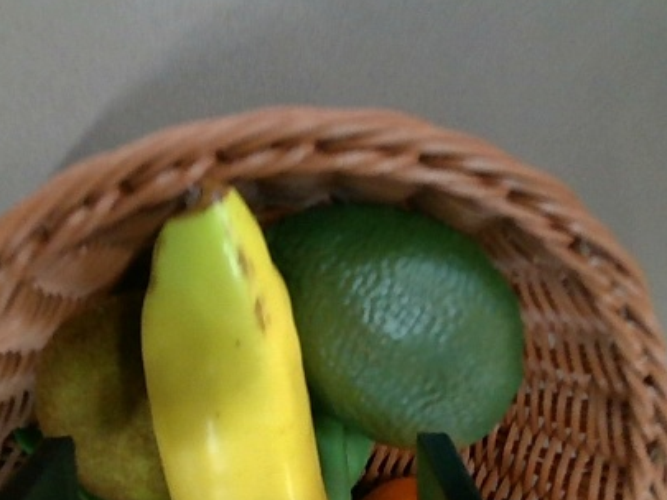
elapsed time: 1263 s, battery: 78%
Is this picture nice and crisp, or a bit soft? It's a bit soft, with fine details looking slightly blurred.
For the log: distance between the dark green fruit at [401, 316] and the yellow banana at [246, 431]? About 5 cm, straight-line.
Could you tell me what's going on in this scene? A woven basket holding several fruits sits against a plain grey surface. A banana stands out in front, with a bumpy round fruit to its right and a duller rounded one partly hidden to its left. Dark tips, probably from a gripper, poke in at the bottom edge.
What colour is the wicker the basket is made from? The wicker is a reddish brown.
Which sits closer to the camera, the yellow banana at [246, 431] or point [475, 425], in this frame? The yellow banana at [246, 431].
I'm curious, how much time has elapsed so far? The elapsed time is 1263 s.
i need the depth for point [397, 92] That's 23 cm.
